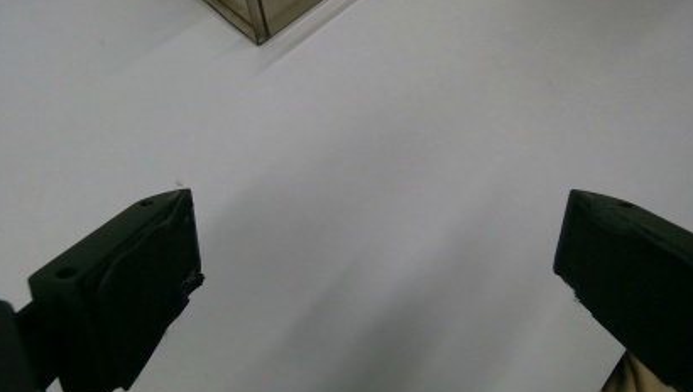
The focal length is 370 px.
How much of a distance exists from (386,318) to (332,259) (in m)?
0.031

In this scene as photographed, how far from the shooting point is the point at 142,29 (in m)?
0.198

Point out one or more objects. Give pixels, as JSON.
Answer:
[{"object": "box", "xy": [262, 12]}]

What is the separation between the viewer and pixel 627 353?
132 mm

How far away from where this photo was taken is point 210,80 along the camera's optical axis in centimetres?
18.4

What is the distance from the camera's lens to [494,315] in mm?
138

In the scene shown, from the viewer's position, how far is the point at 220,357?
0.133m

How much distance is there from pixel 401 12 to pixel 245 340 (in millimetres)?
181

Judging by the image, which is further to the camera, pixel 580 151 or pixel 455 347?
pixel 580 151

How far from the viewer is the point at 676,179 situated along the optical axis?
0.527 feet

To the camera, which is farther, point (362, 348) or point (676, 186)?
point (676, 186)

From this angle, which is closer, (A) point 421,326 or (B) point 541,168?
(A) point 421,326

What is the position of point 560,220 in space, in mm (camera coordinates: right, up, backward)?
(90, -10, -153)

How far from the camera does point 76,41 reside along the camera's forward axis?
0.195 meters

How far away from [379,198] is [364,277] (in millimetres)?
35

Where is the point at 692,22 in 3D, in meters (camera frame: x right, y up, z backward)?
(0.188, 0.094, -0.198)

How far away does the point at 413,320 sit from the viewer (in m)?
0.138

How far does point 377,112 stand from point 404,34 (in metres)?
0.053
